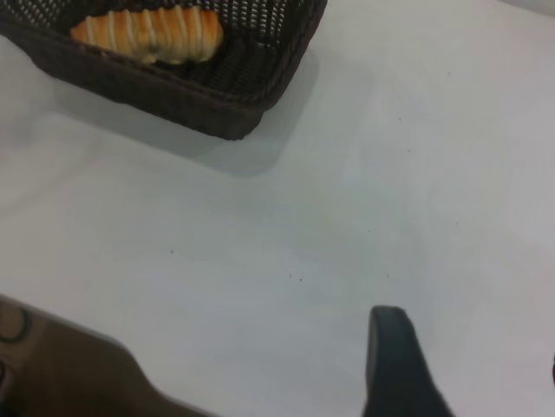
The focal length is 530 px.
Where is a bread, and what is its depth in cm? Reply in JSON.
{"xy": [146, 33], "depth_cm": 52.4}
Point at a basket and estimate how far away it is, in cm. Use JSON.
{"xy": [218, 95], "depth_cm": 44.0}
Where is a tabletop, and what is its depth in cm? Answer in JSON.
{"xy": [301, 280], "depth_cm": 46.7}
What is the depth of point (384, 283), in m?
0.47
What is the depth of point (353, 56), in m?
0.61
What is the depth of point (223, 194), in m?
0.51
